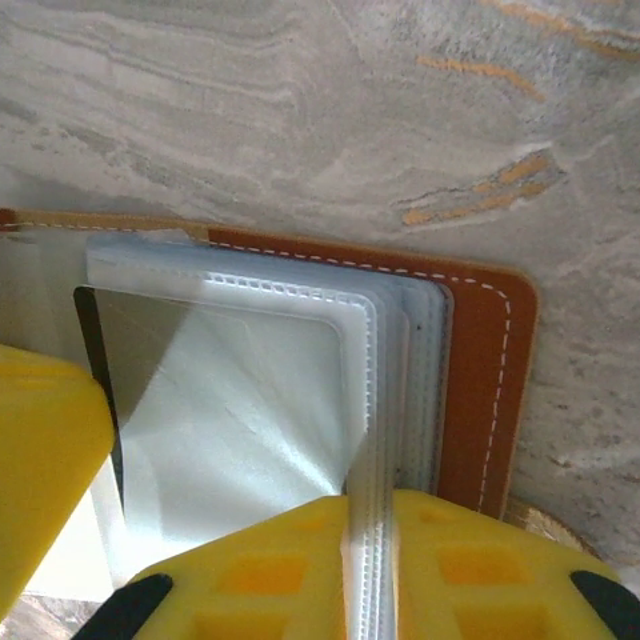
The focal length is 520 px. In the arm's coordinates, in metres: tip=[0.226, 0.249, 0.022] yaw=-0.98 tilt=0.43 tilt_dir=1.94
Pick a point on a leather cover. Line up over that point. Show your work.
Leather cover: at (478, 387)
Spot straight below the gripper: (371, 517)
Offset right in the image ≈ 0.016 m
Offset up in the image ≈ 0.026 m
Image right, in the arm's axes = (cos(yaw), sin(yaw)) = (cos(-0.98), sin(-0.98)) = (0.557, -0.830)
Image up, in the arm's axes = (-sin(yaw), cos(yaw)) = (0.830, 0.557)
Move = offset right × image right + offset up × image up = 0.016 × (0.557, -0.830) + 0.026 × (0.830, 0.557) = (0.030, 0.001) m
Target = tip + move = (0.226, 0.249) + (0.030, 0.001) = (0.256, 0.250) m
Distance to move = √(0.030² + 0.001²) = 0.030 m
Lined up before the move (within 0.02 m)? 0.030 ≥ 0.02, so no
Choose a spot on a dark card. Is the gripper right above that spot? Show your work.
Dark card: at (92, 340)
Spot straight below the gripper: (371, 517)
Offset right in the image ≈ -0.055 m
Offset up in the image ≈ 0.029 m
Image right, in the arm's axes = (cos(yaw), sin(yaw)) = (cos(-0.98), sin(-0.98)) = (0.557, -0.830)
Image up, in the arm's axes = (-sin(yaw), cos(yaw)) = (0.830, 0.557)
Move = offset right × image right + offset up × image up = -0.055 × (0.557, -0.830) + 0.029 × (0.830, 0.557) = (-0.007, 0.062) m
Target = tip + move = (0.226, 0.249) + (-0.007, 0.062) = (0.219, 0.311) m
Distance to move = √((-0.007)² + 0.062²) = 0.062 m
Lined up (within 0.02 m)? 0.062 ≥ 0.02, so no
